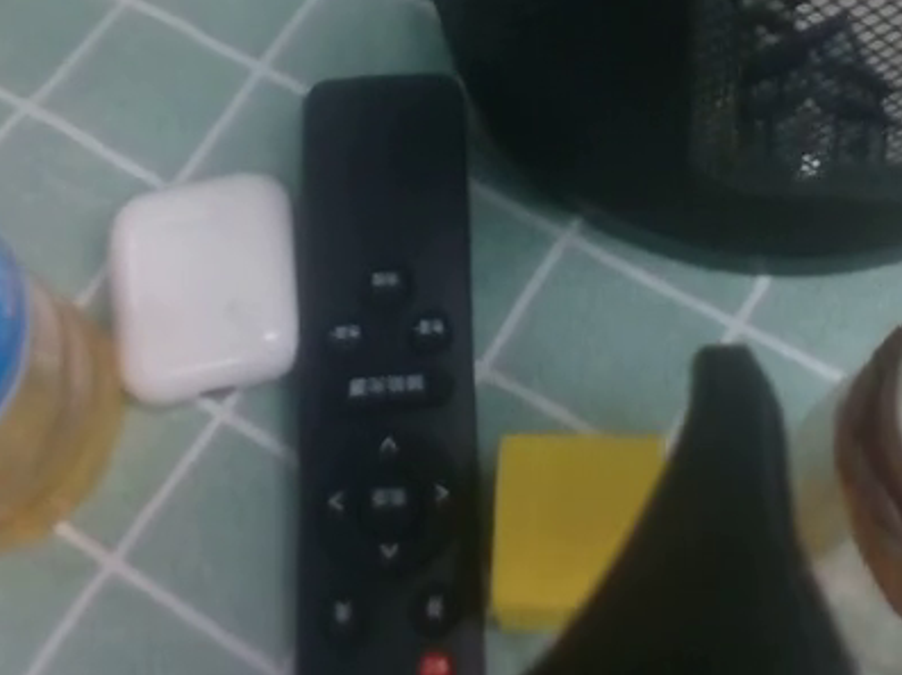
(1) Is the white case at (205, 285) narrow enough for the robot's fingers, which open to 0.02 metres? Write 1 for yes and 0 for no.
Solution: 0
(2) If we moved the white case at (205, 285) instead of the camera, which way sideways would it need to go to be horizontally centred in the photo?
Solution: right
